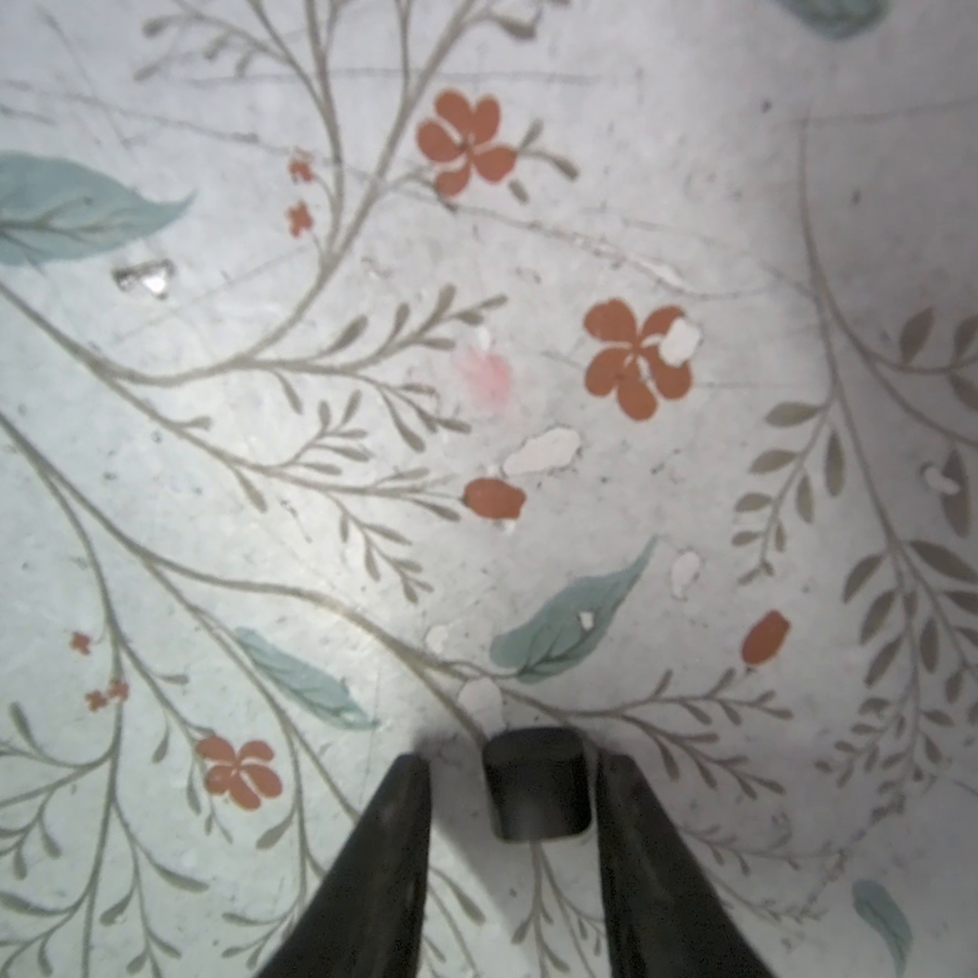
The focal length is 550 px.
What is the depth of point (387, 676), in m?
0.094
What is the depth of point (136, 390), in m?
0.083
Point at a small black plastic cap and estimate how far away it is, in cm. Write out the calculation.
Position in the image: (537, 762)
Edges: (488, 791), (587, 777)
Span in the image = √((587 - 488)² + (791 - 777)²) = 100 px
Physical span ≈ 1.7 cm
Depth = focal length · physical span / span in the image = 550 · 1.7 / 100 = 9.3 cm
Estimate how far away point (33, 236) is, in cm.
7.9
